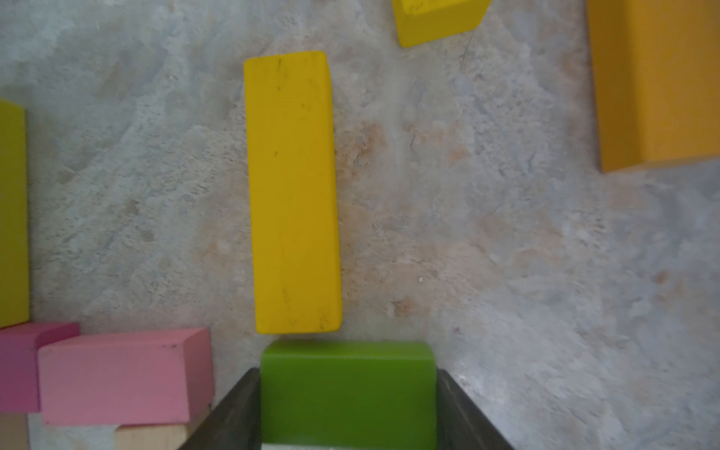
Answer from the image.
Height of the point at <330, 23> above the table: 0.0 cm.
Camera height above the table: 9.2 cm.
